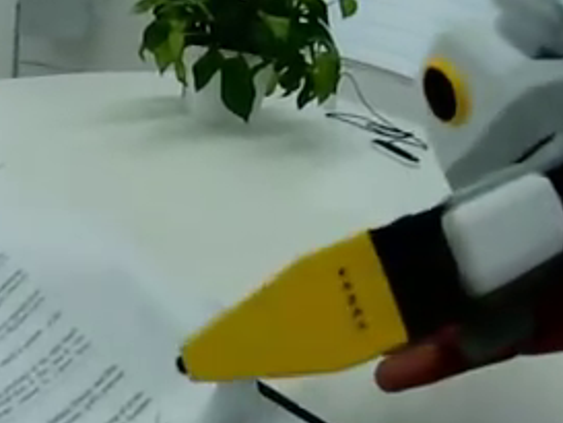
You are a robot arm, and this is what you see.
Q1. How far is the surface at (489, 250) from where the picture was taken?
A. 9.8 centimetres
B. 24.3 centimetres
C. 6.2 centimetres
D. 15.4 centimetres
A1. A. 9.8 centimetres

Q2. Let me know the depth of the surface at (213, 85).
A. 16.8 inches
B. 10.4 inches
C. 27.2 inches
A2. C. 27.2 inches

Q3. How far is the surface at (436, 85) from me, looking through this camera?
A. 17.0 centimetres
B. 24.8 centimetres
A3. A. 17.0 centimetres

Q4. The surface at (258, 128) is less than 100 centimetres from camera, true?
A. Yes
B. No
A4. A. Yes

